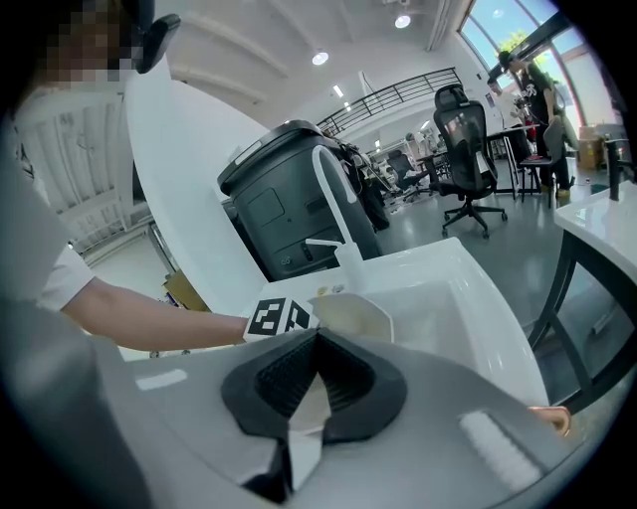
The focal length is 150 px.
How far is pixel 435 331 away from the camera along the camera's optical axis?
20.9 centimetres

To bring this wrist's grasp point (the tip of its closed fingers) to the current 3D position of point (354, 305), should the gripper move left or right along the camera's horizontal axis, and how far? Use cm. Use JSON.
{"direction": "right", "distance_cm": 9.1}

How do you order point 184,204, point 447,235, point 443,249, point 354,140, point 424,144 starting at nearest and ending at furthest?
point 443,249 < point 184,204 < point 447,235 < point 424,144 < point 354,140

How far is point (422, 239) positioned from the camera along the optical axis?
4.596 feet

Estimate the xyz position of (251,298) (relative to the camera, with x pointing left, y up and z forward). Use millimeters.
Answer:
(287, -188, 594)

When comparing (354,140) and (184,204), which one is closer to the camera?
(184,204)

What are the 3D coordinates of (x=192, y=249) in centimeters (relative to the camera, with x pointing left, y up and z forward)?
(45.9, 2.1, 45.3)

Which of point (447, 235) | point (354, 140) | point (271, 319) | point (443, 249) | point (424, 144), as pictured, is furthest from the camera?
point (354, 140)

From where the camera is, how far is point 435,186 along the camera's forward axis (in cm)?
111.4

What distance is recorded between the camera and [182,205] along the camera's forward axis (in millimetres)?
439

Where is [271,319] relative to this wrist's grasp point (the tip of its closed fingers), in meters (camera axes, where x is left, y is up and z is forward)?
(0.053, -0.028, 0.069)

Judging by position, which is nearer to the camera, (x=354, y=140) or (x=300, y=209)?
(x=300, y=209)

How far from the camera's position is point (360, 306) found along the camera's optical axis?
0.321m

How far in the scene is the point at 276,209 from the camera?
1.914 feet

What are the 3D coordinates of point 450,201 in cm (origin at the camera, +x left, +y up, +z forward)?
(-198.0, 80.6, 176.5)

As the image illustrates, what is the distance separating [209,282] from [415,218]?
238.4 cm

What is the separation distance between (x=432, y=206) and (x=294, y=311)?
2.661m

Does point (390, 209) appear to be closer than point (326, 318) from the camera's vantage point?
No

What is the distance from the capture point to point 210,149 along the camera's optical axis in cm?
140.8

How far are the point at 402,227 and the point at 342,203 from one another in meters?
1.726

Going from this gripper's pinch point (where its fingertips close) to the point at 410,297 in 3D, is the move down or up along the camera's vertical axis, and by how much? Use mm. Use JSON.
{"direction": "down", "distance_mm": 39}

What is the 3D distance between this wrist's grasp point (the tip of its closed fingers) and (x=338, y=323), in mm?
307

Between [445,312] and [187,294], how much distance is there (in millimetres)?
1827

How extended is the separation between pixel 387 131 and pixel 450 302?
20.030 ft

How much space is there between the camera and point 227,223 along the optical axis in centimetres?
58.0

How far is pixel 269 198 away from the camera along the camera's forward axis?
570 millimetres

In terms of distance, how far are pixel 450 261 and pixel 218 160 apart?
90.28 inches
